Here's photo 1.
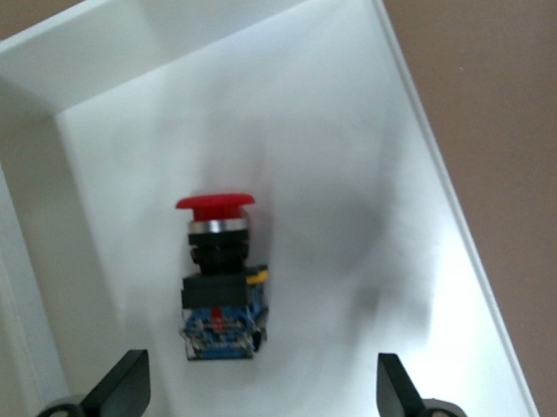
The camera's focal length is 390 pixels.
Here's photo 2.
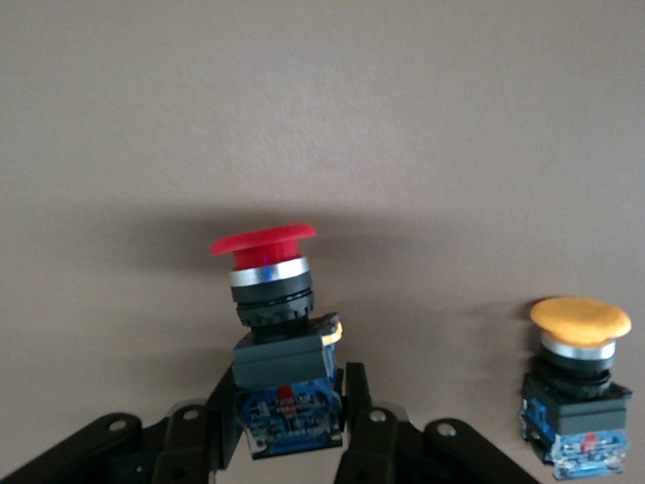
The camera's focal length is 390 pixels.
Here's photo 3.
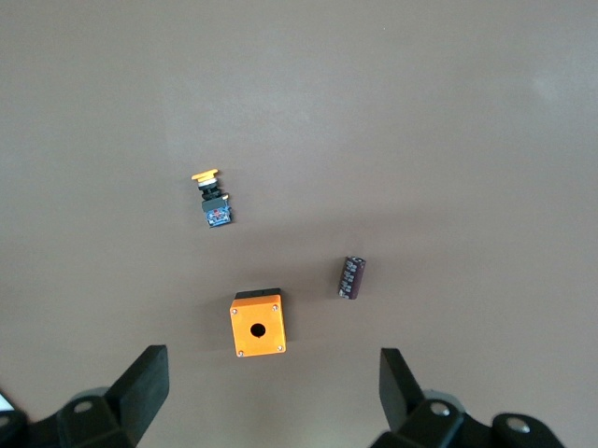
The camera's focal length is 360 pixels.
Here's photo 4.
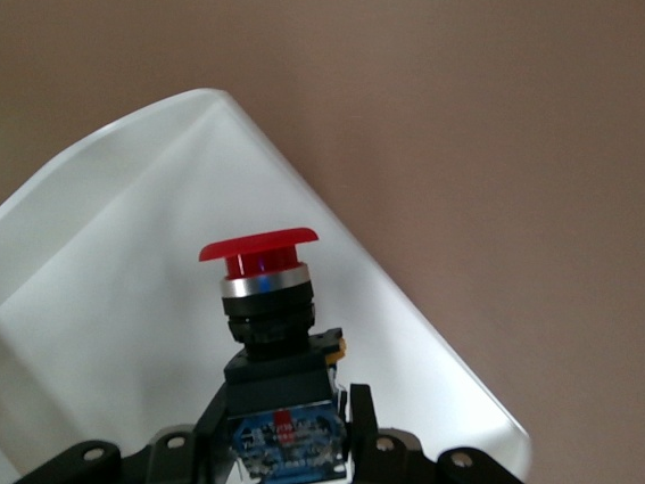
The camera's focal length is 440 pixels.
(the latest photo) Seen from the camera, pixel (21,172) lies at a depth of 0.279 metres.
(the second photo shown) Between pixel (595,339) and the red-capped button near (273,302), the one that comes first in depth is the red-capped button near (273,302).
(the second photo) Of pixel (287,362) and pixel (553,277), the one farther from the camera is pixel (553,277).
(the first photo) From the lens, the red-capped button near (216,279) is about 0.180 metres away.
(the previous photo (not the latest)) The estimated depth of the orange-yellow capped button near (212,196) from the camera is 0.521 metres.
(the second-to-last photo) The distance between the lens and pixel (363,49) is 0.512 metres.
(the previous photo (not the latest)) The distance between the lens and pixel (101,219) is 0.544 metres.
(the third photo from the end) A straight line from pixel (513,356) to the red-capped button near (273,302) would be 0.137 metres long.
